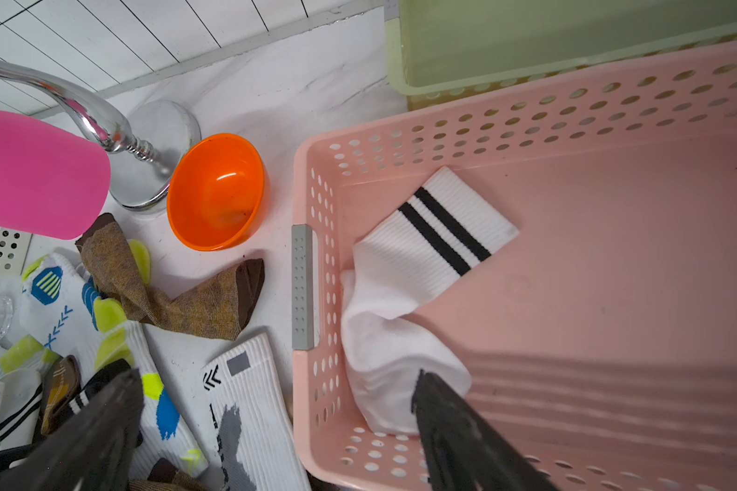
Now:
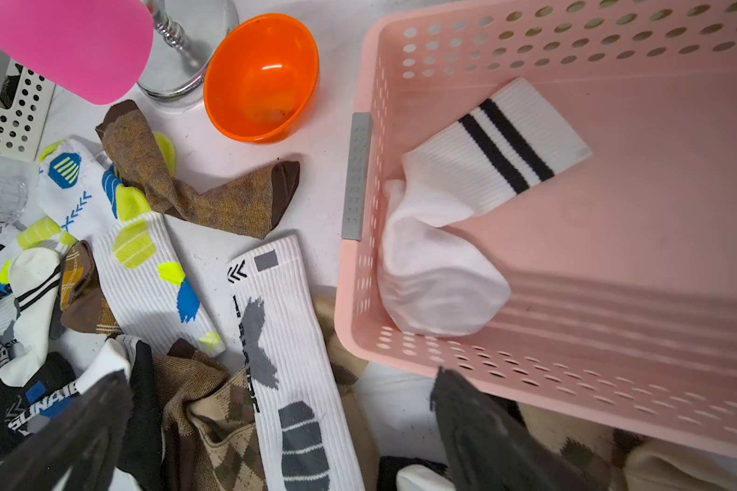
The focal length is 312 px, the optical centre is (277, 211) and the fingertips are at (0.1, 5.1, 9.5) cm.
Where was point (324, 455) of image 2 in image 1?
out of view
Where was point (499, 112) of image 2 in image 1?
[433, 199]
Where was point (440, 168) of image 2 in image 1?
[387, 257]
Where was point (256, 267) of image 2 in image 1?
[229, 371]
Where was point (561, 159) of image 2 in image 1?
[494, 239]
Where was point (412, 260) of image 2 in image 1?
[374, 353]
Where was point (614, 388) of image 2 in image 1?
[583, 484]
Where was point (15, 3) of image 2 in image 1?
out of view
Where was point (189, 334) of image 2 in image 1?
[170, 451]
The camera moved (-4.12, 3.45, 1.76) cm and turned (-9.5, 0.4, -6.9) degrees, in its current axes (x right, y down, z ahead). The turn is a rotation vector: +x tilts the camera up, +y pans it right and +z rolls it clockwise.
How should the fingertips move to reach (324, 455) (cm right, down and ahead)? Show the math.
In image 1: out of view, so can't triangulate
Depth by eye: about 22.0 cm
Right of the camera: about 3.3 cm
Down from the camera: about 16.0 cm
Offset = (right, down, depth) - fingertips = (3.3, 16.0, 22.0) - (0.1, 5.1, 9.5) = (3.2, 10.9, 12.5) cm
Between the fingers? no
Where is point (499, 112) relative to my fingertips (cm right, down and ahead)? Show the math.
In image 1: (433, 199)
Lens distortion: small
Corrected for the turn = (433, 199) rotated by (9.5, -0.4, 6.9) degrees = (436, 166)
Shift in x = 436 - 499 = -63 px
Pixels from centre = 436 - 277 = 159 px
Depth = (focal length * move right - pixels from centre * move ahead) / shift = (312 * (-4.12) - 159 * 1.76) / (-63) = (-1285.44 - 279.84) / (-63) = -1565.28 / (-63) = 24.8 cm
Right of the camera: about 17.7 cm
Down from the camera: about -7.4 cm
Offset = (right, down, depth) - fingertips = (17.7, -7.4, 24.8) - (0.1, 5.1, 9.5) = (17.6, -12.5, 15.3) cm
Between the fingers? no
